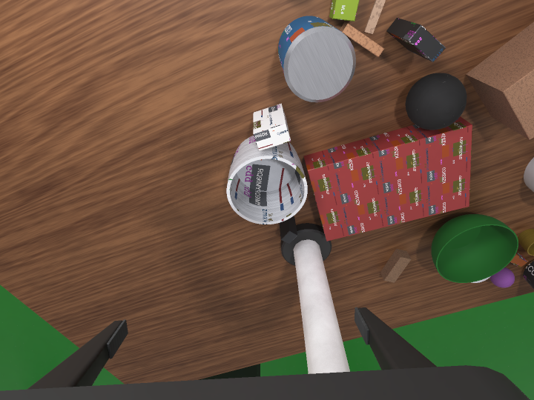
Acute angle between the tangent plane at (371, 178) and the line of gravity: 90 deg
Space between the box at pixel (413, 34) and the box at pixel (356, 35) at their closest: 1.7 centimeters
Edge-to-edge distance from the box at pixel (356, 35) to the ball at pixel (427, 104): 6.0 centimeters
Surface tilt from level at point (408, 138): 89 deg
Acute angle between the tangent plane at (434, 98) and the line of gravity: 53 deg
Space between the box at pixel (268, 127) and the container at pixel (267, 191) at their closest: 0.5 centimeters
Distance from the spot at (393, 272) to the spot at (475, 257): 14.6 centimeters
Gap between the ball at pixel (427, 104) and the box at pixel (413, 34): 3.1 centimeters
